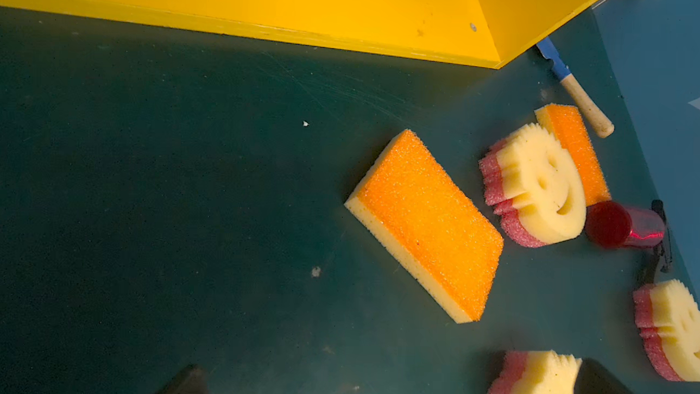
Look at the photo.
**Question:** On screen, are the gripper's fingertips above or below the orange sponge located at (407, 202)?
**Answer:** below

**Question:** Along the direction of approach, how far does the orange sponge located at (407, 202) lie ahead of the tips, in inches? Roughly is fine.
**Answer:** 6

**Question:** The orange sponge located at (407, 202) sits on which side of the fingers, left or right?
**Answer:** right

